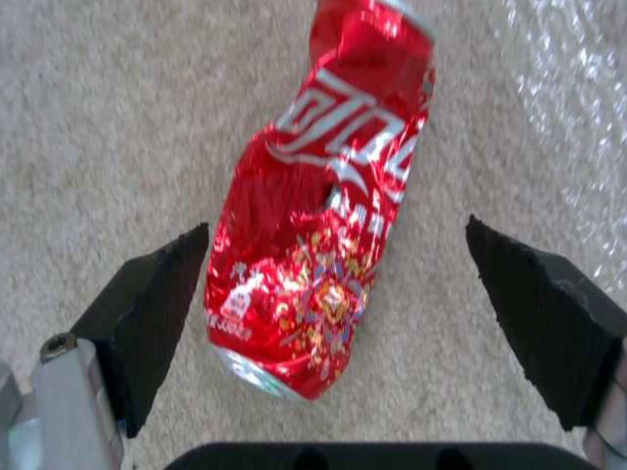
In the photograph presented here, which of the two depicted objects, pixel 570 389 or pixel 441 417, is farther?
pixel 441 417

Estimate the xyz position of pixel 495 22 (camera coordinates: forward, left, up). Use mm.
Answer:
(149, -87, 76)

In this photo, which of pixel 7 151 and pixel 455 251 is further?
pixel 7 151

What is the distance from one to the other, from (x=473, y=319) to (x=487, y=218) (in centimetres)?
3.7

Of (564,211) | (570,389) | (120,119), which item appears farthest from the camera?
(120,119)

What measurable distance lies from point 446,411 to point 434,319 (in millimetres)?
34

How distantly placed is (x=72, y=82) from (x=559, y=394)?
24.1cm

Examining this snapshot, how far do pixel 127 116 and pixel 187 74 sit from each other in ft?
0.126

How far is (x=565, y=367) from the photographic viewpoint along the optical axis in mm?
77

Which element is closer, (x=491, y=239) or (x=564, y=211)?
(x=491, y=239)

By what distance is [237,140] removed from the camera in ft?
0.545

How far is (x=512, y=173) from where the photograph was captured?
0.149 meters

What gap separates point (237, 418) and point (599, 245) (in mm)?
187

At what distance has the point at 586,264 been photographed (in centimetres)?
14.6

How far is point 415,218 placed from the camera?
15.5 centimetres

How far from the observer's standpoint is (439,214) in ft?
0.505

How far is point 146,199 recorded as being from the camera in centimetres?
17.3

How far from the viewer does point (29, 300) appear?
18.3 cm

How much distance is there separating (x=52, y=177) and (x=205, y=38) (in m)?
0.108

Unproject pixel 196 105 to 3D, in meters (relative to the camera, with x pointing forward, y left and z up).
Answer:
(0.169, 0.062, 0.052)

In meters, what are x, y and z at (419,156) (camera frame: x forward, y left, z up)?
(0.155, -0.052, 0.029)

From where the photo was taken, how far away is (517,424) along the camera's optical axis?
150 mm

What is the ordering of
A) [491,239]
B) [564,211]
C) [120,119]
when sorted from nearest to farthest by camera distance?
1. [491,239]
2. [564,211]
3. [120,119]
